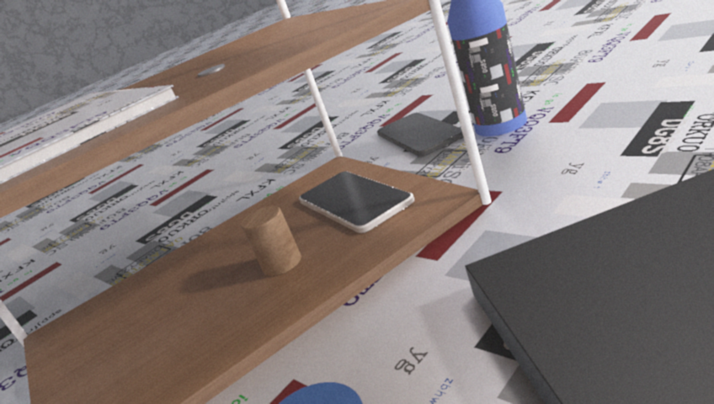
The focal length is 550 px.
The cylinder at [271, 241]: more than 1000 mm from the lens or not? True or false? Answer: False
How far off is the phone at [356, 201] from whoever took this picture in millimeters? Use a full sentence. Answer: The image puts the phone at [356, 201] at a depth of 597 mm.
I need the actual distance from the phone at [356, 201] to the cylinder at [271, 241], not the on-screen one. I need it in millimeters. Use a full sentence. Answer: A straight line from the phone at [356, 201] to the cylinder at [271, 241] would be 121 mm long.
Does the camera see the spot at pixel [173, 132] at a greater distance than the spot at pixel [459, 105]? True or false? Answer: False
Checking: how far is the spot at pixel [700, 220] from my camera right now in millimeters? Use a full sentence. Answer: The spot at pixel [700, 220] has a depth from the camera of 371 mm.
What's the z-distance of the spot at pixel [262, 142] from the camera in millimeters? Use a full sentence. Answer: Seen from the camera, the spot at pixel [262, 142] lies at a depth of 1000 mm.
